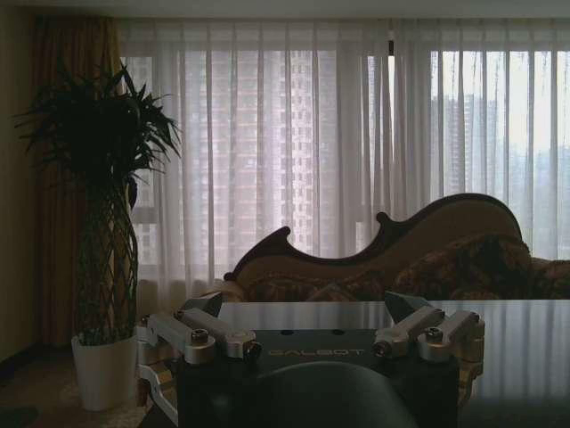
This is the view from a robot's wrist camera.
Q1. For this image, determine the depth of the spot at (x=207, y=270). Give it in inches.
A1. 99.6 in.

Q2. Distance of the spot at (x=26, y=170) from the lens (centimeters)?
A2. 228.7 cm.

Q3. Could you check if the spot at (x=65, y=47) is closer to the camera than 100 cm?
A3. No.

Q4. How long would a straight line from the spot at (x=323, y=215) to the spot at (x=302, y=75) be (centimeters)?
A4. 101.5 cm.

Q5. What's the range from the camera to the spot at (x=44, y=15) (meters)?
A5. 2.305 m.

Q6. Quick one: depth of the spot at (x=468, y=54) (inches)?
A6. 100.6 in.

